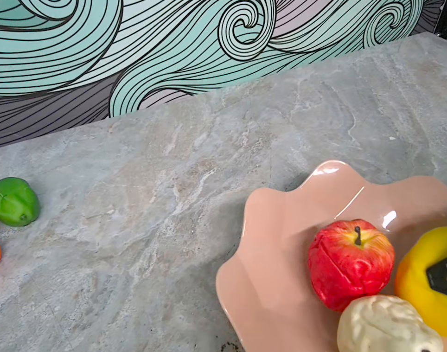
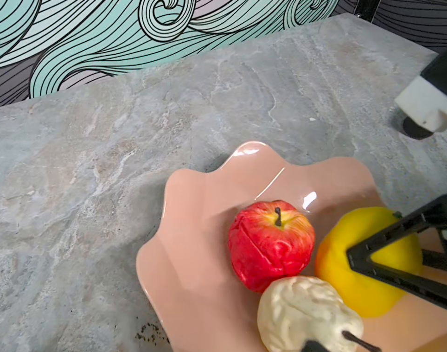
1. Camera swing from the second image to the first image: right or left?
left
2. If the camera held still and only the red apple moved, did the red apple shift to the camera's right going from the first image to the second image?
no
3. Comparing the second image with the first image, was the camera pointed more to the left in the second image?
no
